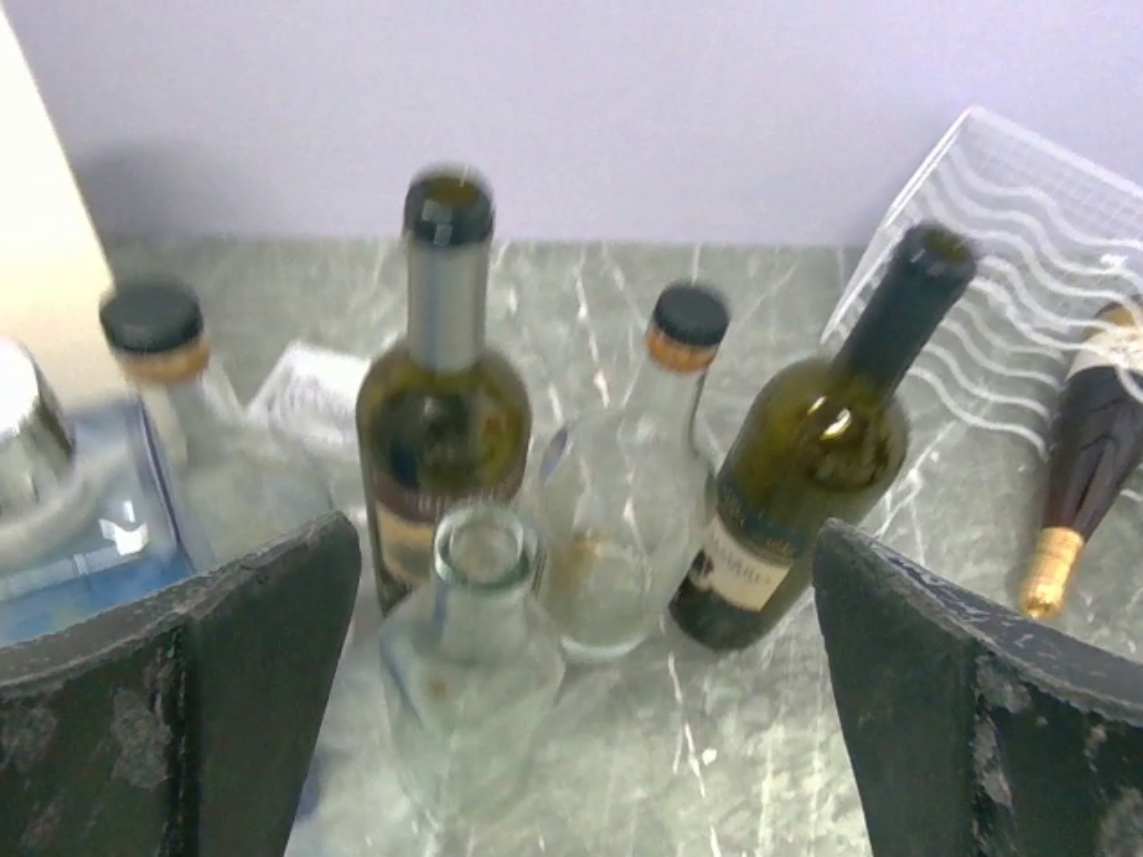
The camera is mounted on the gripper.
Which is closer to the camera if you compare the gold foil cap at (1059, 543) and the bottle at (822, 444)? The bottle.
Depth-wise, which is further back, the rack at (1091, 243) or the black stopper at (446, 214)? The rack.
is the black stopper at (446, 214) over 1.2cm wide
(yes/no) Yes.
